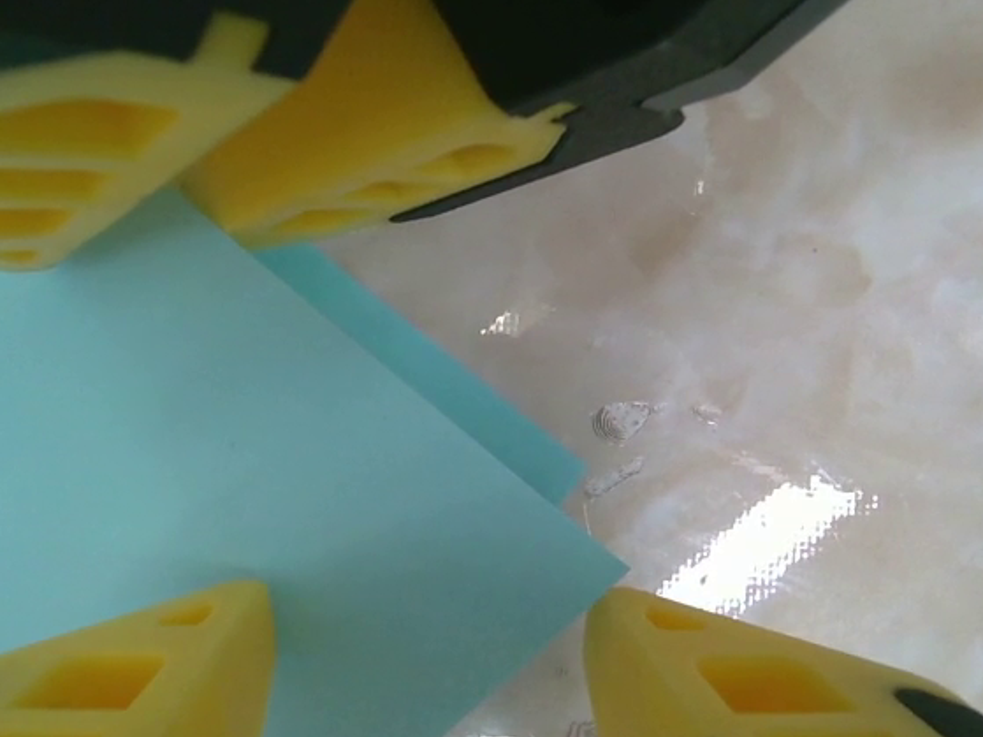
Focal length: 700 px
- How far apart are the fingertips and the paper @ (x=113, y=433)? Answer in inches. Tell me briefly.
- The paper @ (x=113, y=433) is located 2 in from the end effector's fingertips.
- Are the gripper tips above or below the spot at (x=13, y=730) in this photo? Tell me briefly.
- The gripper tips appear above the spot at (x=13, y=730) in the photo.
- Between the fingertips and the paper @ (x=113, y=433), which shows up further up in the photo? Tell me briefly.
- In the photo, the paper @ (x=113, y=433) appears further up.
